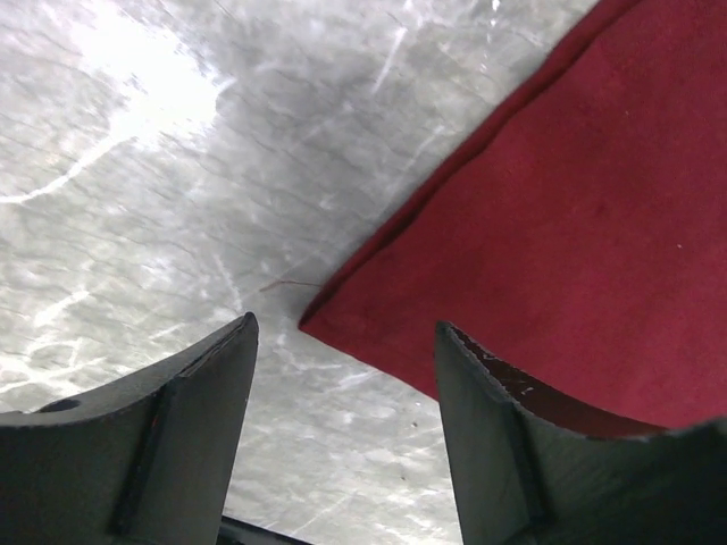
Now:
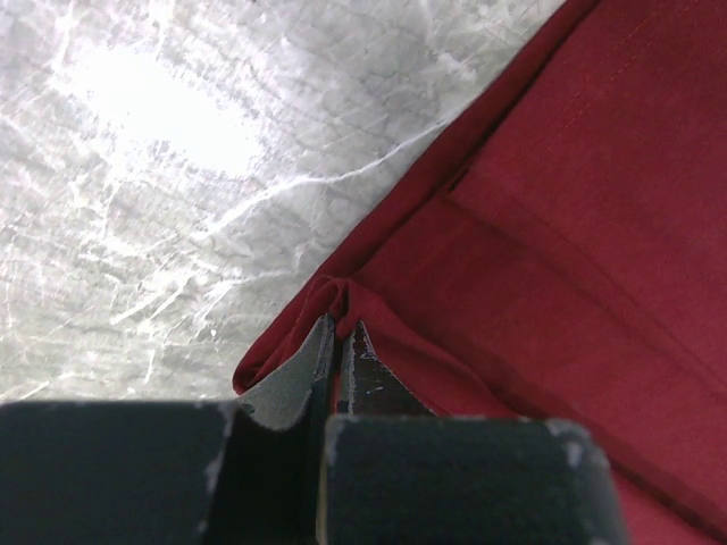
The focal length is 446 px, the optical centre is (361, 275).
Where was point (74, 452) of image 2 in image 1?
on the gripper
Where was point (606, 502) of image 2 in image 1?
on the gripper
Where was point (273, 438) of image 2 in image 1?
on the gripper
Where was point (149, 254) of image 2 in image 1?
out of view
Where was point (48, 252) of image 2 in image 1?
out of view
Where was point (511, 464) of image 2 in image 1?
on the gripper
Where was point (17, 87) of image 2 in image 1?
out of view
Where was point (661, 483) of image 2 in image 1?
out of view
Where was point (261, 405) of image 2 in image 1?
on the gripper
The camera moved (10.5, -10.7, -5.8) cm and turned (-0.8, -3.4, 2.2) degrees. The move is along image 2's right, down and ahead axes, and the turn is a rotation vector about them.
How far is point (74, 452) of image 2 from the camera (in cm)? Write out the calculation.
Match in image 1: it moves with the camera, so can't triangulate
Estimated depth ≈ 3.2 cm
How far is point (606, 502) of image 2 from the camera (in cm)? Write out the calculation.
Match in image 1: it moves with the camera, so can't triangulate
Estimated depth ≈ 3.0 cm
